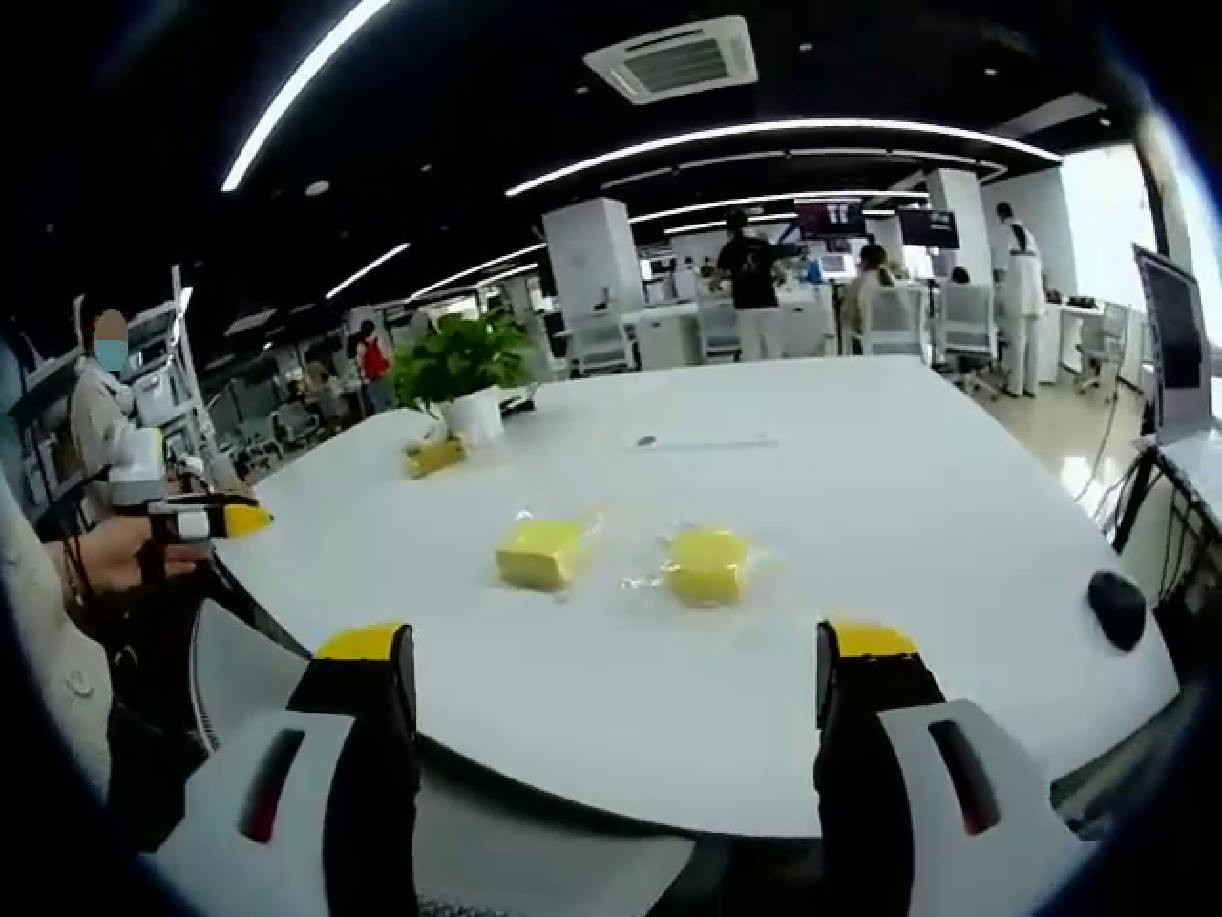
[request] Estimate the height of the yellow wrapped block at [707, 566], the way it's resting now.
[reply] 0.041 m
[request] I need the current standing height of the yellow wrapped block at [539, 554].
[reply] 0.042 m
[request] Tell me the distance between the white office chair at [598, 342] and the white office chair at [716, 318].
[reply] 1.147 m
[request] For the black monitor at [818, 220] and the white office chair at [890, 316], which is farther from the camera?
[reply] the black monitor
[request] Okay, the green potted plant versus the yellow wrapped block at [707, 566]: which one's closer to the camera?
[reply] the yellow wrapped block
